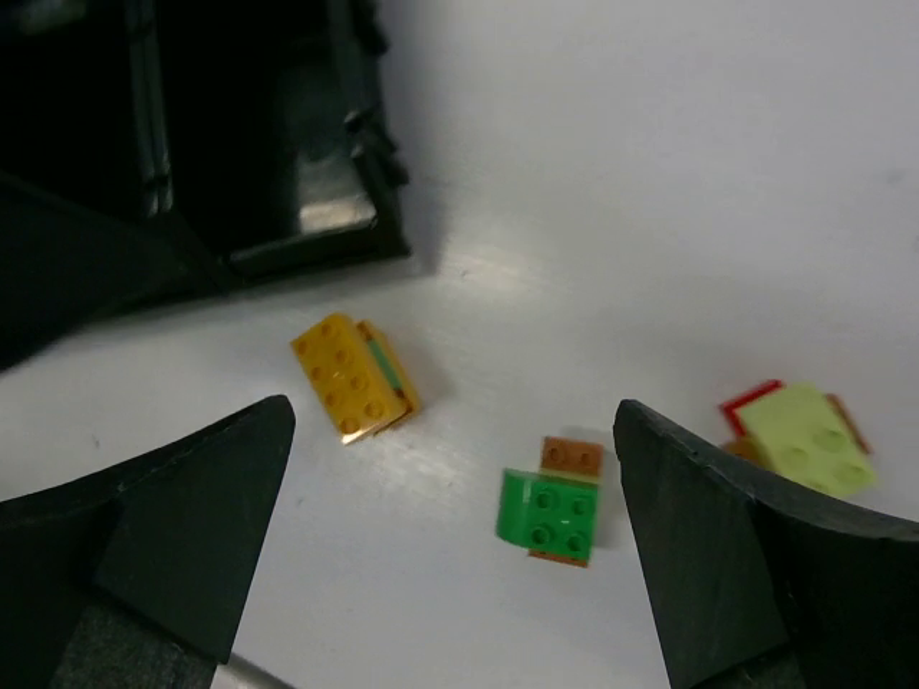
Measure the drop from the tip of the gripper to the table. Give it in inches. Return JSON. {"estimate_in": 7.2}
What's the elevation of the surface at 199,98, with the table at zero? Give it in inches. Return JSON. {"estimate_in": 1.8}
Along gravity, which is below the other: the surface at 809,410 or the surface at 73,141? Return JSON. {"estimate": "surface at 73,141"}
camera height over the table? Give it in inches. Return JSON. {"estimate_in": 12.9}
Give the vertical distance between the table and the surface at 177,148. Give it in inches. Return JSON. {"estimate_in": 2.7}
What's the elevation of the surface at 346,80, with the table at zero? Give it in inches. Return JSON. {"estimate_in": 2.9}
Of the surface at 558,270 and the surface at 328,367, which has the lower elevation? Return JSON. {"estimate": "surface at 558,270"}
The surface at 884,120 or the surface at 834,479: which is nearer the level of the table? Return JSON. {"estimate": "surface at 884,120"}
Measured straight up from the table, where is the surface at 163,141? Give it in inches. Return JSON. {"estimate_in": 3.0}
